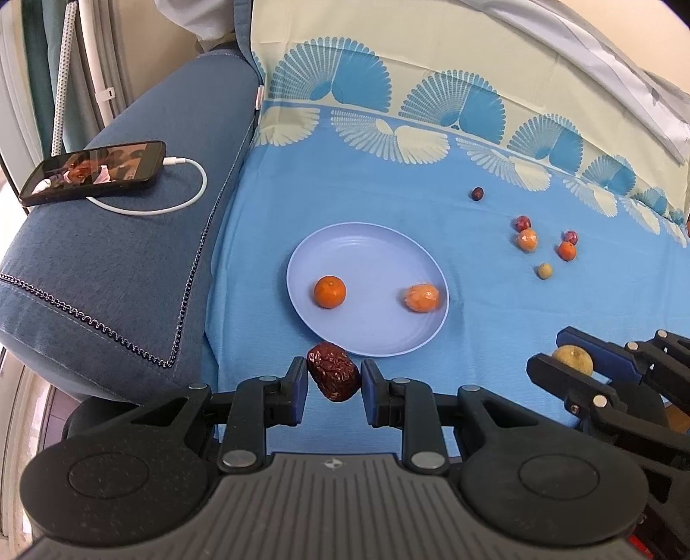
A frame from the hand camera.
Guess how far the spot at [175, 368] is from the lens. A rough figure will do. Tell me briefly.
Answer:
Approximately 25 cm.
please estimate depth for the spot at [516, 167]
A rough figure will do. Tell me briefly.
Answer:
About 65 cm from the camera.
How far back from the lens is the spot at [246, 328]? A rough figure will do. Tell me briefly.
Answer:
34 cm.
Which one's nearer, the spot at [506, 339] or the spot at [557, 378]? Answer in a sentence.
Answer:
The spot at [557, 378] is closest.
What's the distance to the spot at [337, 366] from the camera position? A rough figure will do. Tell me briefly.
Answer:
Around 13 cm.
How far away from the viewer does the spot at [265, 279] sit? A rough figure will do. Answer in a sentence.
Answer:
It's 38 cm away.
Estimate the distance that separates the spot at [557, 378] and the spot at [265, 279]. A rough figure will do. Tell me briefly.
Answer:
32 cm
